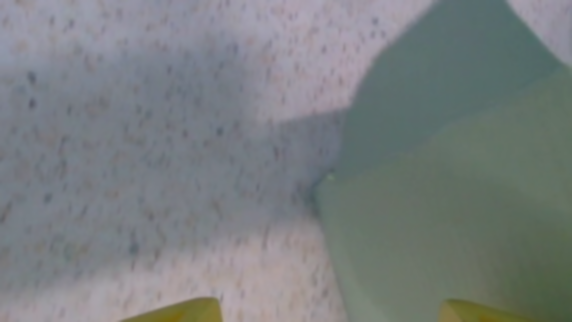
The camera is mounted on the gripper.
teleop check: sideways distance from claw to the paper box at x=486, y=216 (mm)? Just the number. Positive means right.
37
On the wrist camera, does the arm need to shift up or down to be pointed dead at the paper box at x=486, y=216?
up
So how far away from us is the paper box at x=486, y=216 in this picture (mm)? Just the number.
92
